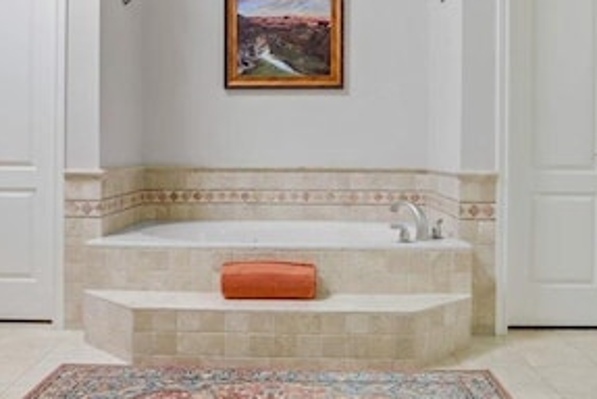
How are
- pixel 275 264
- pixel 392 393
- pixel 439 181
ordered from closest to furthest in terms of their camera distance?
pixel 392 393
pixel 275 264
pixel 439 181

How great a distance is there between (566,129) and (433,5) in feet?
3.79

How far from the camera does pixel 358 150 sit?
4.55 m

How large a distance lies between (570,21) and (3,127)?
9.97 feet

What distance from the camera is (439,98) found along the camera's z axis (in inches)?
163

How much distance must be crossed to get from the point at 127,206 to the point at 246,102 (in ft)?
3.27

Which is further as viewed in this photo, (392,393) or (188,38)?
(188,38)

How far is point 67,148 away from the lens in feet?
12.2

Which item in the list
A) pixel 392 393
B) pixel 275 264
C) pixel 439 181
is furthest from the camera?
pixel 439 181

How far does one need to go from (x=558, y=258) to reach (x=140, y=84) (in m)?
2.64

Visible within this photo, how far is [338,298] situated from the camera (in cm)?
348

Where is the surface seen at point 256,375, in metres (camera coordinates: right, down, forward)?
(-0.17, 0.73, 3.07)

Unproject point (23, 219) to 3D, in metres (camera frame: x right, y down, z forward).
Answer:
(-1.45, 0.10, 3.82)

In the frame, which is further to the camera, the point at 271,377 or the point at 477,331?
the point at 477,331

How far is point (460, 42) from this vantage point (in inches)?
143

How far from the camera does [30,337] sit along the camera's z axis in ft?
11.9

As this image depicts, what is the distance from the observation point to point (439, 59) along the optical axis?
414cm

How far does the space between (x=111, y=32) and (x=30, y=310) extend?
1552 millimetres

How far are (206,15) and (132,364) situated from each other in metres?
2.26

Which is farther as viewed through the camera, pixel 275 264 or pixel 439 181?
pixel 439 181

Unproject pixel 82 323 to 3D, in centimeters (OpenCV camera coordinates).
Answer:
(-111, 63, 373)

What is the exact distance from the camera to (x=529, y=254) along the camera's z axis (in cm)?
377

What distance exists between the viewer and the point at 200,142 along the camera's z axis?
4538mm
